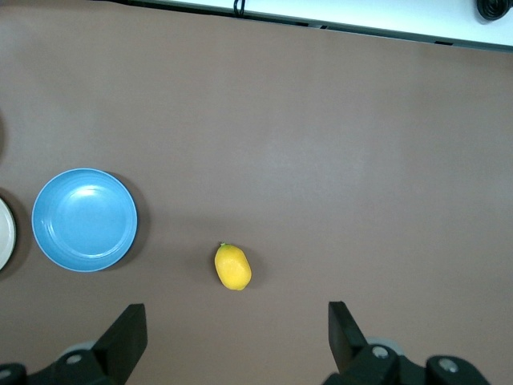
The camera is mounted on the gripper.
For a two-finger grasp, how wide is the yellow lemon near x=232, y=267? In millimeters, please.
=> 61mm
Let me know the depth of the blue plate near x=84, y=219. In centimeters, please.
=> 59.9cm
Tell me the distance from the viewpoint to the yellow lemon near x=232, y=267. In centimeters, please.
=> 55.5cm
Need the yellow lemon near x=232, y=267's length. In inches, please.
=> 3.9in
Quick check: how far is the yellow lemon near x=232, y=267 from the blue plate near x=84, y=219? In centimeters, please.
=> 30.7cm
